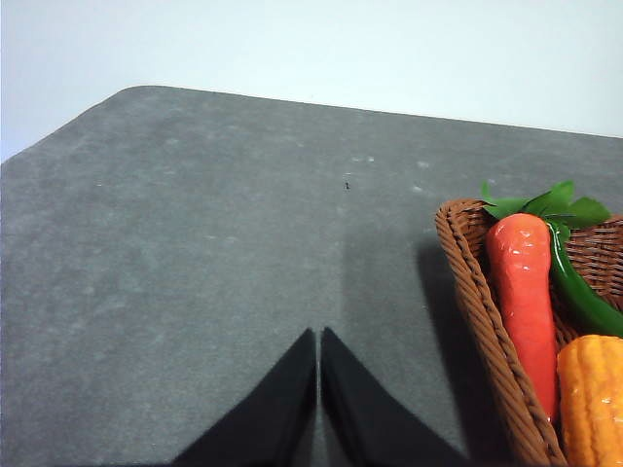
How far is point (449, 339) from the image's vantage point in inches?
11.98

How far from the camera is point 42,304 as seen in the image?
0.961ft

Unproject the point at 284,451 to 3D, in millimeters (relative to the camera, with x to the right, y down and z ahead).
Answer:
(-6, 35, 71)

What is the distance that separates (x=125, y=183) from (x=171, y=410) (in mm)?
273

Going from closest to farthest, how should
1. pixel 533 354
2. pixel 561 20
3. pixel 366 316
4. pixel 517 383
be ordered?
1. pixel 517 383
2. pixel 533 354
3. pixel 366 316
4. pixel 561 20

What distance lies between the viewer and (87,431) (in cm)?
22.3

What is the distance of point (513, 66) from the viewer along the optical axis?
2.236 ft

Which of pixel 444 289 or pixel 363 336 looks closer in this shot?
pixel 363 336

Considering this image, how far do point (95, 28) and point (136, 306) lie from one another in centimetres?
57.1

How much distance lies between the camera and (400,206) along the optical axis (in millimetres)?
461

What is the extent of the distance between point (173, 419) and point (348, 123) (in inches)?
20.75

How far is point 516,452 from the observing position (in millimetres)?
180

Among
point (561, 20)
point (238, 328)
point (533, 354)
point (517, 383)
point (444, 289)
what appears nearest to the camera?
point (517, 383)

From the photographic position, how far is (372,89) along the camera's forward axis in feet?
2.33

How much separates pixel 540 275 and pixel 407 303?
0.307 ft

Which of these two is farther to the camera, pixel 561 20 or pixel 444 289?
pixel 561 20

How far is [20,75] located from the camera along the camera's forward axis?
72.6 cm

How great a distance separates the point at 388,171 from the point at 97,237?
0.32m

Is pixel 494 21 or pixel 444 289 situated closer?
pixel 444 289

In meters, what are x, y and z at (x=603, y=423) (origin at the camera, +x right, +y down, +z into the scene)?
(0.121, 0.083, 0.193)

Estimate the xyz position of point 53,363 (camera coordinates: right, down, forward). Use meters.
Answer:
(-0.156, 0.075, 0.255)

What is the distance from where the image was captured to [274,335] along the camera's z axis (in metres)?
0.29

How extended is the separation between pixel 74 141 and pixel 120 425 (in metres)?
0.39
